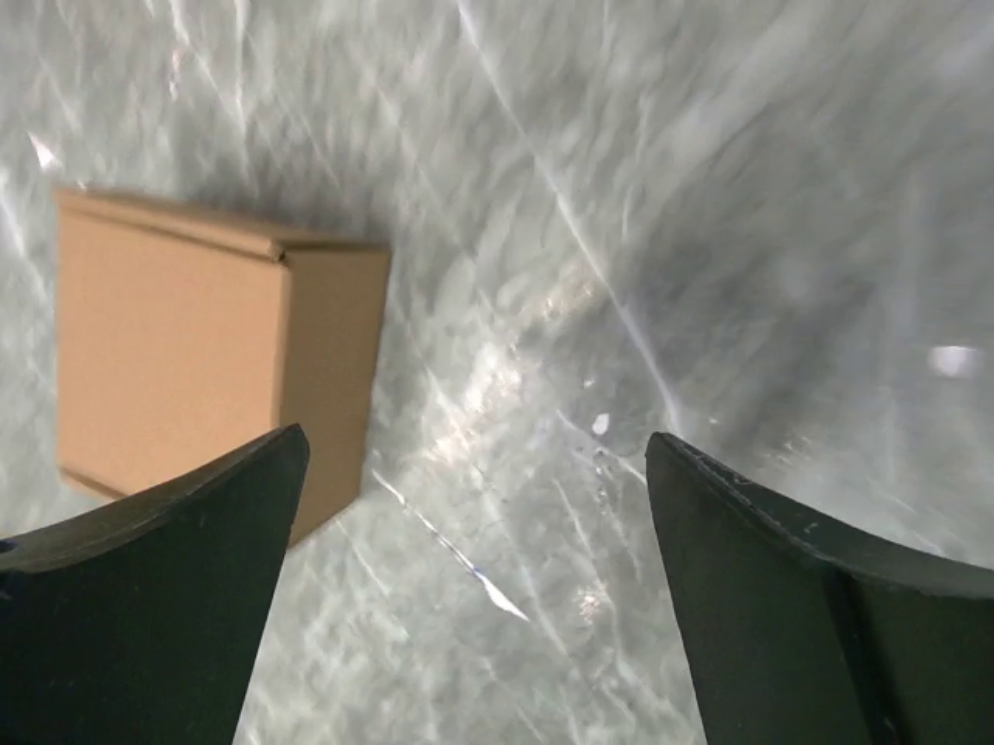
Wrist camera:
[request] How far ahead of the fingertips, in the direction they point, is the box seen at (x=215, y=329)?
[reply] around 53 millimeters
[request] Would the tool's pointing direction hit within 50 millimeters of the box seen at (x=215, y=329)?
[reply] no
